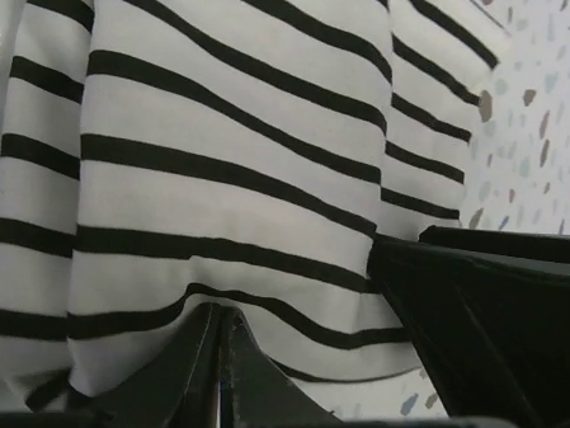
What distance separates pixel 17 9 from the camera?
0.376ft

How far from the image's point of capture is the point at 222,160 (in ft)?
0.444

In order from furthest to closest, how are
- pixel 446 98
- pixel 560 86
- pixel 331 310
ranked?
1. pixel 560 86
2. pixel 446 98
3. pixel 331 310

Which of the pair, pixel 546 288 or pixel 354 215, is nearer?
pixel 546 288

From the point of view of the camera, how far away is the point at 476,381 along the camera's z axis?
160 millimetres

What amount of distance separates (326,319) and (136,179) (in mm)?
83

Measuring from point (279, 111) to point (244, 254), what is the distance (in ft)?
0.151

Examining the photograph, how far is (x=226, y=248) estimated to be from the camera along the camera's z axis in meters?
0.137

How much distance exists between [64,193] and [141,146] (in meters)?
0.023

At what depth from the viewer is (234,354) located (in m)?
0.100

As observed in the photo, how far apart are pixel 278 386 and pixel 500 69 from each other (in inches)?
10.77

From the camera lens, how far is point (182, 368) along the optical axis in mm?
92

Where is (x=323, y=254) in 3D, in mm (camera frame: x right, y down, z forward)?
(12, 13, 164)

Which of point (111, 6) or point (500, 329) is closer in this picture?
point (111, 6)

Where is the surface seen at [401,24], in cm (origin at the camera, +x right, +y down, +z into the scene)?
(4.5, -7.4, 19.9)

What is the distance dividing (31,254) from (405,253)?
4.65 inches

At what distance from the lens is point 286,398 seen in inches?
3.15

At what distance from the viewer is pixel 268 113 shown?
15.1cm

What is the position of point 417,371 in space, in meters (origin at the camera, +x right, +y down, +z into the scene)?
(0.081, 0.097, 0.306)

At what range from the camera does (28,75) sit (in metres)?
0.110

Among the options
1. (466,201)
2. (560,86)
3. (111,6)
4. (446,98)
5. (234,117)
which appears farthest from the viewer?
(560,86)

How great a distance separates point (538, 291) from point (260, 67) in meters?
0.102

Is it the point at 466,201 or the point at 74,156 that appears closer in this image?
the point at 74,156
